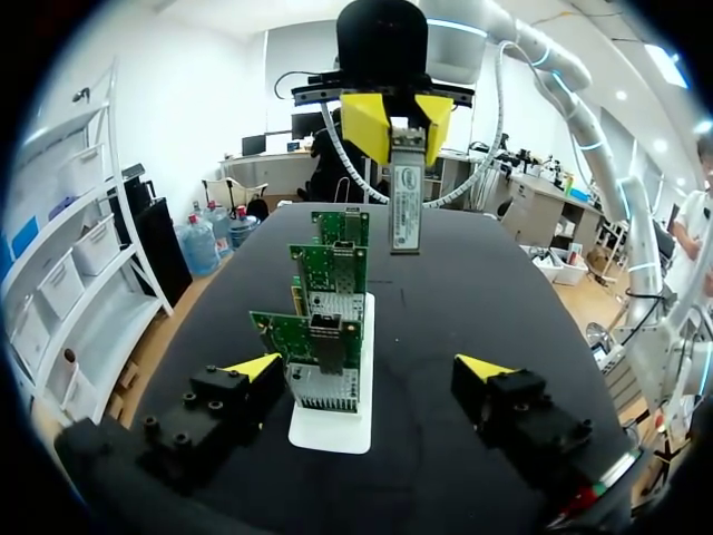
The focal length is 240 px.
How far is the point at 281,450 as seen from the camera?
0.553 ft

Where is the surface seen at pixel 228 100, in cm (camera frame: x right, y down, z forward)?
(-167.9, -208.2, 189.2)

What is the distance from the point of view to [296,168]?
276.7 cm

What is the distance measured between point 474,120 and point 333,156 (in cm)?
193.8

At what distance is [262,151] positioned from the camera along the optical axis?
7.436ft

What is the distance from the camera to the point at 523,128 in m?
2.11

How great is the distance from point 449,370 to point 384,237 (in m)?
0.33

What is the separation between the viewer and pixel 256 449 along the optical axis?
164 millimetres

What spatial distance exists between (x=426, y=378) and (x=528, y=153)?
2.21 meters

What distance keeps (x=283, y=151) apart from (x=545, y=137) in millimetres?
3364

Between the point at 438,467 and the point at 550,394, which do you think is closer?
the point at 438,467

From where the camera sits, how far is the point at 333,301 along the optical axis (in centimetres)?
20.9

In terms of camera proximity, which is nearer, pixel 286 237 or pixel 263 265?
pixel 263 265

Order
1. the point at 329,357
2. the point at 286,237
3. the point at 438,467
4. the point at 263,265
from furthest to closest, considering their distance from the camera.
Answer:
the point at 286,237 → the point at 263,265 → the point at 438,467 → the point at 329,357

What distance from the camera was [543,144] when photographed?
2134 mm

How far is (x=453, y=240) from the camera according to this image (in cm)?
52.8

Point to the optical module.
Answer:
(406,207)

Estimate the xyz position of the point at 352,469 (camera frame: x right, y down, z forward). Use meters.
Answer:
(-0.014, 0.184, 0.161)
